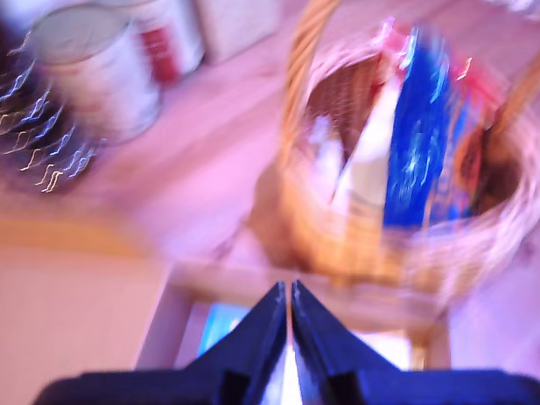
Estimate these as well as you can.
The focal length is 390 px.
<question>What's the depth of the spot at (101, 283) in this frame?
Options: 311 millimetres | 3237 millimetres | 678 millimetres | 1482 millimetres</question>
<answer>311 millimetres</answer>
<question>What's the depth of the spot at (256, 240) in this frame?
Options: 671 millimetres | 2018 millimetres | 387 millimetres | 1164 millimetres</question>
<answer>387 millimetres</answer>
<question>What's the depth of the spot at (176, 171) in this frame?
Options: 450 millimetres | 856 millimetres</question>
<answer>450 millimetres</answer>
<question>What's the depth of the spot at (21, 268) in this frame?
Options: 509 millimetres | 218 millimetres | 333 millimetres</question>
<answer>333 millimetres</answer>
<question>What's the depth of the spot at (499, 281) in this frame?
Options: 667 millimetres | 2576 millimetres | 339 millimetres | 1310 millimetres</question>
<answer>339 millimetres</answer>
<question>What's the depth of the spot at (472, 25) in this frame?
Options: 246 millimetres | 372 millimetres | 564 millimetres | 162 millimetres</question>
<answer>564 millimetres</answer>
